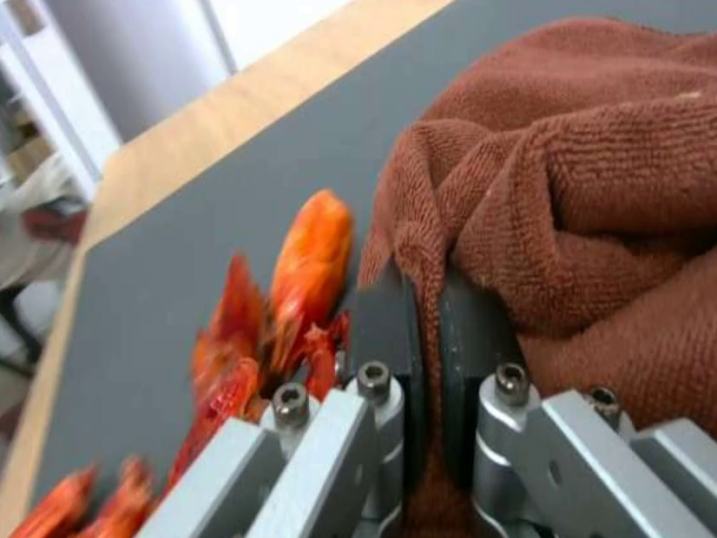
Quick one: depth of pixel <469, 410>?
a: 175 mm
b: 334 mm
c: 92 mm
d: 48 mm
c: 92 mm
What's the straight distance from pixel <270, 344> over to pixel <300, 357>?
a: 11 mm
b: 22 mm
a: 11 mm
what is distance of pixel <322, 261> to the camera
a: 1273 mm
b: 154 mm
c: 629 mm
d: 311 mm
b: 154 mm
